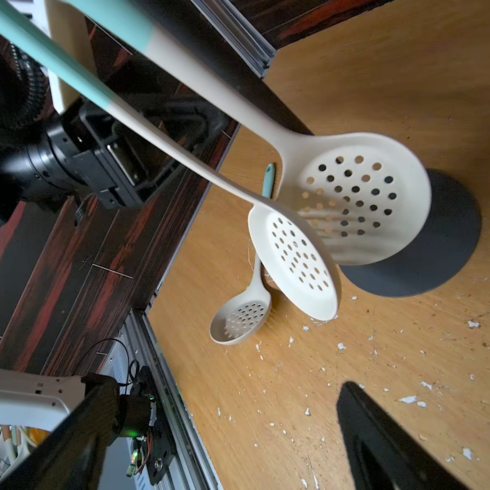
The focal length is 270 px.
Which one, up or down in the camera frame, makes the tool point straight at the handle at (132, 27)? -> up
Give the depth of the handle at (132, 27) relative to the camera. Report lengths in inches. Digits only. -> 4.9
how far sideways is the handle at (132, 27) from the tool tip
Report lengths in inches. Digits only. Positive means right. -> -1.6
